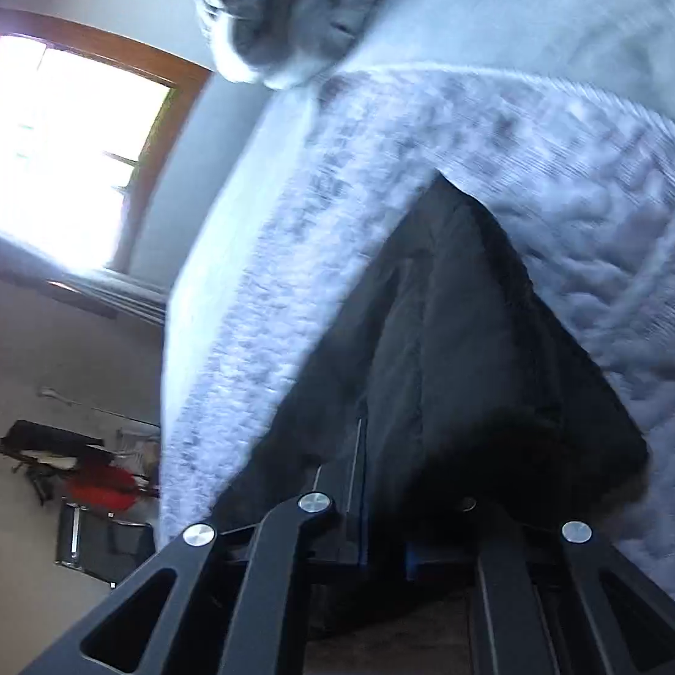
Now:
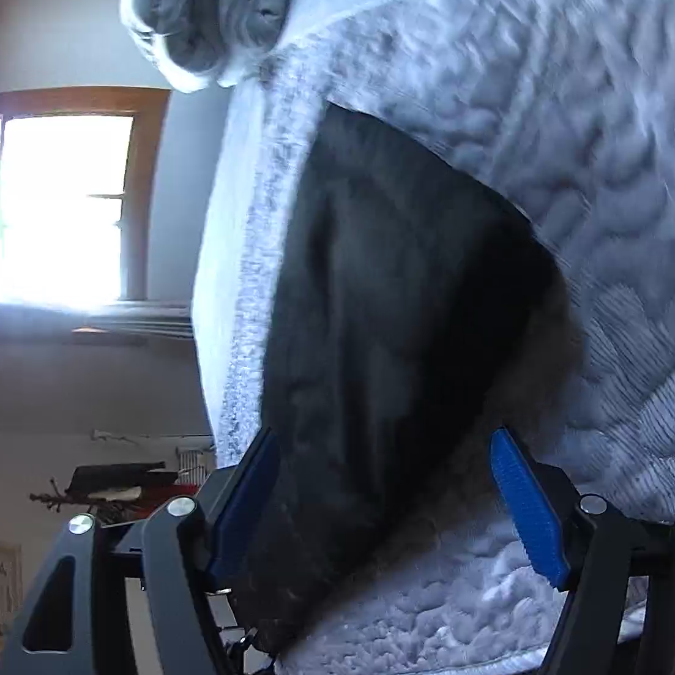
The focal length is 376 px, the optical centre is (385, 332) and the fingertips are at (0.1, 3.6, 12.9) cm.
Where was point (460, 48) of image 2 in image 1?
[603, 181]
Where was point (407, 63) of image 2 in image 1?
[531, 165]
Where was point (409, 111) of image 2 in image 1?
[526, 222]
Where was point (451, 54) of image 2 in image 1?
[591, 183]
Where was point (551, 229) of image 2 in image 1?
[647, 413]
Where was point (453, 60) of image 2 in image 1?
[592, 191]
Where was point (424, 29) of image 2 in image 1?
[561, 137]
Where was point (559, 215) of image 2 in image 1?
[658, 401]
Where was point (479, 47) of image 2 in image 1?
[624, 191]
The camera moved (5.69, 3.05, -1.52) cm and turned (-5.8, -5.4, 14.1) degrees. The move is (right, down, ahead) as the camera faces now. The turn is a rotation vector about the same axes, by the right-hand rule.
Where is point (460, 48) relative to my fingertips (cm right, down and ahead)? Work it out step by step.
Match in image 1: (603, 181)
Lens distortion: too large to triangulate
Depth by eye ≈ 14.8 cm
Right of the camera ≈ 3.8 cm
Down from the camera ≈ -14.5 cm
Offset = (right, down, depth) − fingertips = (3.8, -14.5, 14.8) − (0.1, 3.6, 12.9) = (3.7, -18.1, 1.9) cm
Between the fingers? no
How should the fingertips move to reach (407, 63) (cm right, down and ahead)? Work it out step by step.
Match in image 1: (531, 165)
Lens distortion: too large to triangulate
Depth by eye ≈ 18.6 cm
Right of the camera ≈ 1.3 cm
Down from the camera ≈ -16.5 cm
Offset = (right, down, depth) − fingertips = (1.3, -16.5, 18.6) − (0.1, 3.6, 12.9) = (1.2, -20.1, 5.7) cm
Between the fingers? no
